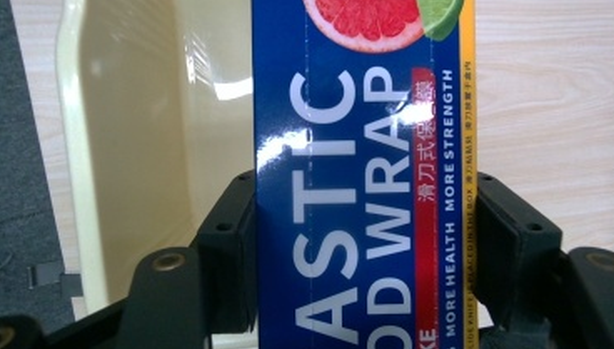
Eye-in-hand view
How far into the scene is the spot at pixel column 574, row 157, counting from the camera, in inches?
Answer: 14.2 in
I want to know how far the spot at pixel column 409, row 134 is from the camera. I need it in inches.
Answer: 3.2 in
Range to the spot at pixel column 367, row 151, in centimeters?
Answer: 8.1 cm
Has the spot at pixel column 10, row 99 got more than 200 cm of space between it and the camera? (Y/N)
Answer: N
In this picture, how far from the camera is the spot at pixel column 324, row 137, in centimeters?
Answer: 8.2 cm
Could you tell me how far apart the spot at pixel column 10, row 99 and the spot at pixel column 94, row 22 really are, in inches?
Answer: 34.9 in
